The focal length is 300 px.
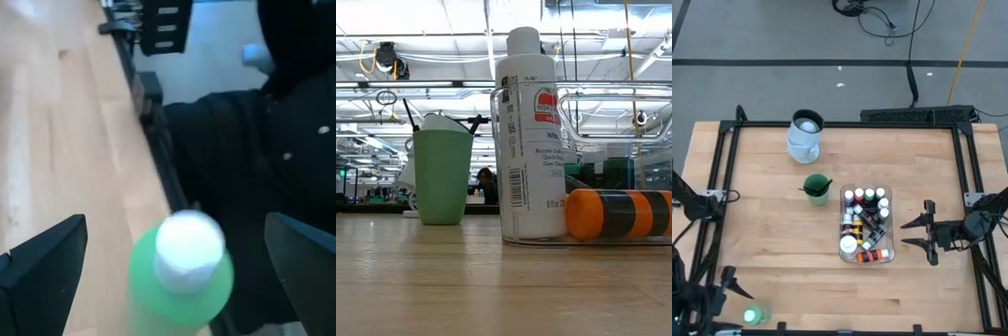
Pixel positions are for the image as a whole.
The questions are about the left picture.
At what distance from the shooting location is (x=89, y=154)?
0.353 m

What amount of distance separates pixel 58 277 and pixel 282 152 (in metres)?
0.608

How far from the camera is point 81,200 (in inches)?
12.37

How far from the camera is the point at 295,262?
0.091 metres

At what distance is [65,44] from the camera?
1.595ft

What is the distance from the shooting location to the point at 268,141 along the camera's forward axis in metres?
0.668

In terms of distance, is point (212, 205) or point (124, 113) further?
point (212, 205)

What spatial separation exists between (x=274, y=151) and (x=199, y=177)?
16.5cm

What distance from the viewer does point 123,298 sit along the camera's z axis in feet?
0.847

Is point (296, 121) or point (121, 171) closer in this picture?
point (121, 171)

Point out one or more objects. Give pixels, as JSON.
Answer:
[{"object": "white cap", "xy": [187, 246]}]

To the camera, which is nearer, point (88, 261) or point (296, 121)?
point (88, 261)

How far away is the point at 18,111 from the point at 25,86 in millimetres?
53

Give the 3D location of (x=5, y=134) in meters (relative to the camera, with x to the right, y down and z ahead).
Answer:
(-0.199, -0.041, 0.355)

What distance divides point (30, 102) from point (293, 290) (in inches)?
15.58

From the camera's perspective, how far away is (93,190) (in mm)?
322

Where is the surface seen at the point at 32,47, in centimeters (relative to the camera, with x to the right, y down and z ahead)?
(-21.8, -19.2, 46.9)

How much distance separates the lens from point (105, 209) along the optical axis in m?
0.311
